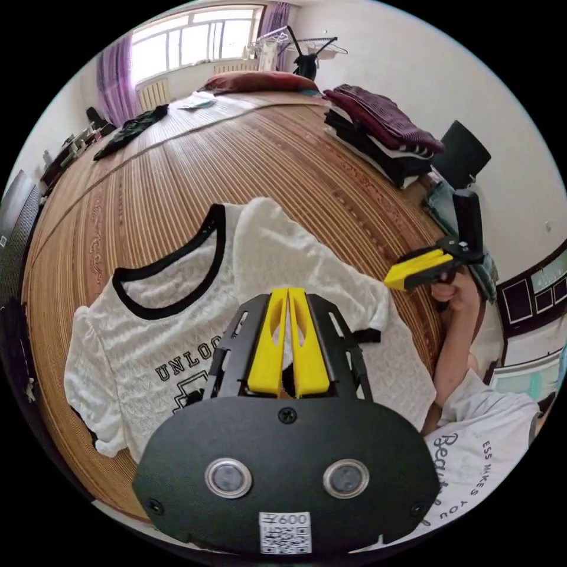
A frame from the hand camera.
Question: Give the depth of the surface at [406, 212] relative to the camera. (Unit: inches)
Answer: Maybe 14.1 inches.

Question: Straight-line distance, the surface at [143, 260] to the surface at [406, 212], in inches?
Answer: Roughly 24.9 inches.

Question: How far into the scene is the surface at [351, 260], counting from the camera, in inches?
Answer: Close to 12.4 inches.

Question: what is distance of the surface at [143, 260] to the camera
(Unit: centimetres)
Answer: Roughly 24.9 centimetres.

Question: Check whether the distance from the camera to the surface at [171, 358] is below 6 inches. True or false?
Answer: false

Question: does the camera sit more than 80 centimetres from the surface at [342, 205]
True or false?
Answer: false

